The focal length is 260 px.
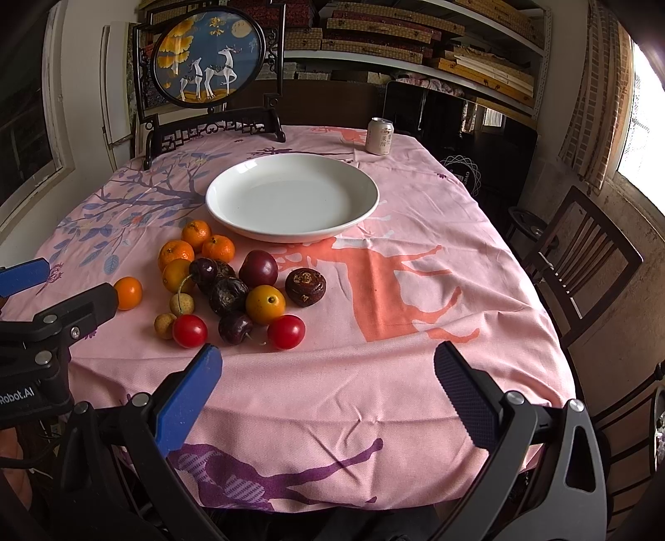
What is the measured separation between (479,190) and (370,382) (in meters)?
1.477

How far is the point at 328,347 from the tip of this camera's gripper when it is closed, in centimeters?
9.5

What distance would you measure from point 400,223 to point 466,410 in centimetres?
31.6

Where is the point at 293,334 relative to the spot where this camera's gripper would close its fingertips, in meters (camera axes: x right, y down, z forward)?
(-0.030, 0.015, 0.075)

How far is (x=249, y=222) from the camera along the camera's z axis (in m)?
0.330

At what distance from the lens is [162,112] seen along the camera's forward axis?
1.054 meters

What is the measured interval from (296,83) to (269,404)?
139.2 cm

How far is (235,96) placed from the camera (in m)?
0.538

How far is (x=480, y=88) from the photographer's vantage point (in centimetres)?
97.9

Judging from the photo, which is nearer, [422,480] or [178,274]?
[422,480]

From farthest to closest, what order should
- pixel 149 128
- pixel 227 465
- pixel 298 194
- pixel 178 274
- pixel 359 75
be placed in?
1. pixel 359 75
2. pixel 149 128
3. pixel 298 194
4. pixel 178 274
5. pixel 227 465

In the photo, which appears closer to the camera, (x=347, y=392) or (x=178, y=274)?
(x=347, y=392)

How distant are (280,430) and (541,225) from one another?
5.288 ft

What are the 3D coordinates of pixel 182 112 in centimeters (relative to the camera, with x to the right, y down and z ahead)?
(-83.7, -90.4, 107.1)

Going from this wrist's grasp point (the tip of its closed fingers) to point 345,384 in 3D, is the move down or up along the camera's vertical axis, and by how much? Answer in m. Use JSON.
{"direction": "down", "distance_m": 0.052}

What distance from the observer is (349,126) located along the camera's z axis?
1171 mm

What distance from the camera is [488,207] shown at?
4.286 feet

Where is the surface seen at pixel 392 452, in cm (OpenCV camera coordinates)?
(4.6, 13.2, 14.9)

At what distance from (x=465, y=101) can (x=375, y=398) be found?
142.8 cm

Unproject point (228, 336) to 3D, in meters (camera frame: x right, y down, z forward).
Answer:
(-0.085, 0.054, 0.200)

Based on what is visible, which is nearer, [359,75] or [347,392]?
[347,392]

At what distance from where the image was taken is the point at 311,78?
1.089 m

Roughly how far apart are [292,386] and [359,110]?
1317 mm

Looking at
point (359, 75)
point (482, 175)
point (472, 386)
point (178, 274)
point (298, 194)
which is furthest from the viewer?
point (482, 175)

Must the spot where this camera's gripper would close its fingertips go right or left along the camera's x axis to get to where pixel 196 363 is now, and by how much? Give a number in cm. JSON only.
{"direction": "left", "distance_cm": 5.3}

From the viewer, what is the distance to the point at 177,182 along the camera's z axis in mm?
427

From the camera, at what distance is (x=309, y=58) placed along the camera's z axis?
99.8 cm
